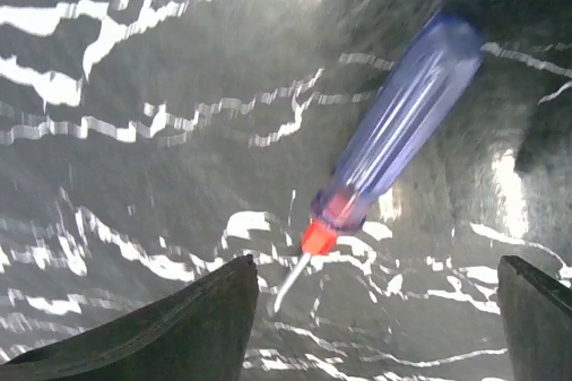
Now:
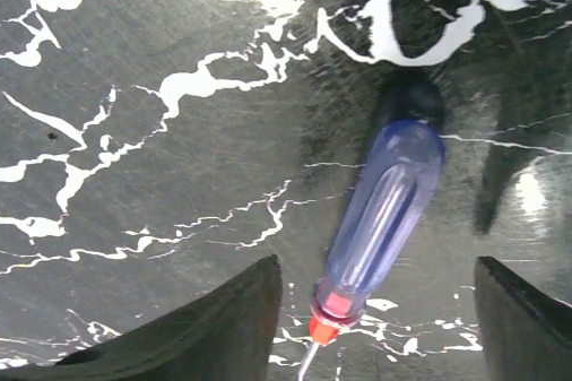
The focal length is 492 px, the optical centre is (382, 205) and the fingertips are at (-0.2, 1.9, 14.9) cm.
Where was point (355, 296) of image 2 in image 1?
[357, 204]
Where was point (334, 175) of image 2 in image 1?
[366, 72]
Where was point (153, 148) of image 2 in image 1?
[193, 17]
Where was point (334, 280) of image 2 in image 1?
[340, 181]
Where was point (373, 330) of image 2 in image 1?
[362, 261]
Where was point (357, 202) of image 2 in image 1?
[384, 99]
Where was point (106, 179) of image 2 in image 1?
[139, 44]
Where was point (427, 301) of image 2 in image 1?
[423, 234]
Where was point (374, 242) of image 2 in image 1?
[393, 139]
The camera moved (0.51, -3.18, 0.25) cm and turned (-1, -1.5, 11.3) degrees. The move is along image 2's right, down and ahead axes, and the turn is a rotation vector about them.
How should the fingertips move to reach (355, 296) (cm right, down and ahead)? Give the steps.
Same point in image 1: (357, 204)
Lens distortion: small
Without the rotation = (357, 204) rotated by (1, 1.5, -11.3) degrees = (369, 199)
Parallax in y = 199 − 296 = -97 px
Pixels from centre = 199 − 205 = -6 px
Depth = (focal length × move down − pixels from centre × move ahead) ÷ parallax = (492 × (-3.18) − (-6) × 0.25) ÷ (-97) = (-1564.56 − (-1.5)) ÷ (-97) = -1563.06 ÷ (-97) = 16.1 cm
Right of the camera = (x − centre x) × depth ÷ focal length = (355 − 382) × 16.1 ÷ 492 = -0.9 cm
Down from the camera = (y − centre y) × depth ÷ focal length = (296 − 205) × 16.1 ÷ 492 = 3.0 cm
From the fingertips = (right, down, depth) − fingertips = (-0.9, 3.0, 16.1) − (-0.2, 1.9, 14.9) = (-0.7, 1.1, 1.2) cm
Would the fingertips close on that exact spot? maybe
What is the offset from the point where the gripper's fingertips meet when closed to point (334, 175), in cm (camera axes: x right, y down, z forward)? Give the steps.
Same point in image 1: (366, 72)
Lens distortion: small
Without the rotation = (366, 72) rotated by (1, 1.5, -11.3) degrees = (352, 67)
Parallax in y = 67 − 175 = -108 px
Pixels from centre = 67 − 205 = -138 px
Depth = (focal length × move down − pixels from centre × move ahead) ÷ parallax = (492 × (-3.18) − (-138) × 0.25) ÷ (-108) = (-1564.56 − (-34.5)) ÷ (-108) = -1530.06 ÷ (-108) = 14.2 cm
Right of the camera = (x − centre x) × depth ÷ focal length = (334 − 382) × 14.2 ÷ 492 = -1.4 cm
Down from the camera = (y − centre y) × depth ÷ focal length = (175 − 205) × 14.2 ÷ 492 = -0.9 cm
From the fingertips = (right, down, depth) − fingertips = (-1.4, -0.9, 14.2) − (-0.2, 1.9, 14.9) = (-1.2, -2.8, -0.7) cm
Would the fingertips close on that exact spot? no
